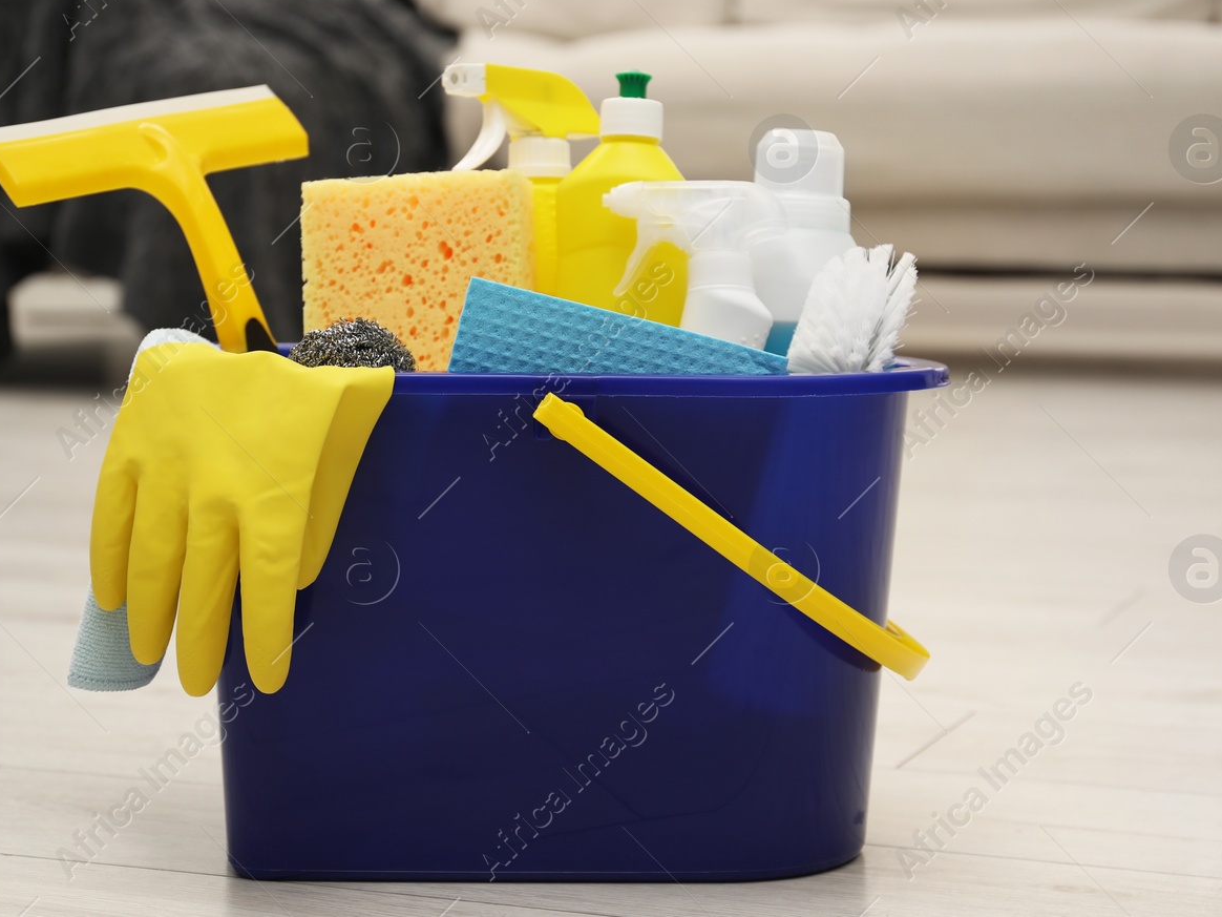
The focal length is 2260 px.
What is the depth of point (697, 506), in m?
1.043
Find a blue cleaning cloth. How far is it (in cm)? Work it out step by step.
Pixel: (585, 339)
Opposite edges: (461, 326), (786, 367)
Span in the image = √((786 − 461)² + (367 − 326)²) = 328 px
Real span ≈ 15.4 cm
Distance = focal length × real span ÷ span in the image = 2260 × 15.4 ÷ 328 = 106.1 cm
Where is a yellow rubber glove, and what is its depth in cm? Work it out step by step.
Pixel: (226, 497)
Opposite edges: (151, 662), (279, 356)
Span in the image = √((279 − 151)² + (662 − 356)²) = 332 px
Real span ≈ 15.2 cm
Distance = focal length × real span ÷ span in the image = 2260 × 15.2 ÷ 332 = 103.5 cm
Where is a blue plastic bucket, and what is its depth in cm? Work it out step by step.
Pixel: (582, 644)
Opposite edges: (229, 790), (893, 507)
Span in the image = √((893 − 229)² + (790 − 507)²) = 722 px
Real span ≈ 34.2 cm
Distance = focal length × real span ÷ span in the image = 2260 × 34.2 ÷ 722 = 107.1 cm
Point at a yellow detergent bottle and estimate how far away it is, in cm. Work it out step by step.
Pixel: (610, 230)
Opposite edges: (616, 311), (624, 73)
Span in the image = √((624 − 616)² + (311 − 73)²) = 238 px
Real span ≈ 12.8 cm
Distance = focal length × real span ÷ span in the image = 2260 × 12.8 ÷ 238 = 121.5 cm
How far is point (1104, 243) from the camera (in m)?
3.176
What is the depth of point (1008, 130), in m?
3.112
